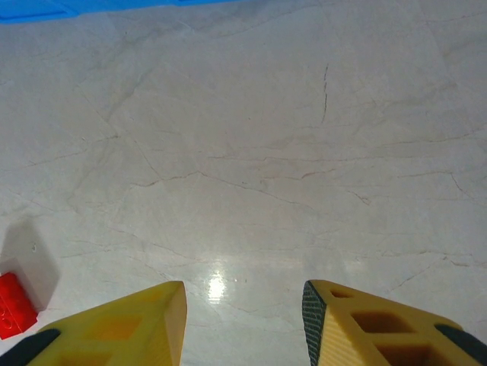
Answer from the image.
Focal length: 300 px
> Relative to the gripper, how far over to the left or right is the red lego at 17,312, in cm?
Should be 23.9 cm left.
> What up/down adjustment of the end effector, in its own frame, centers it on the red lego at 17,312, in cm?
It's 18.9 cm down.
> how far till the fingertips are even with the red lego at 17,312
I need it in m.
The red lego at 17,312 is 0.154 m ahead.
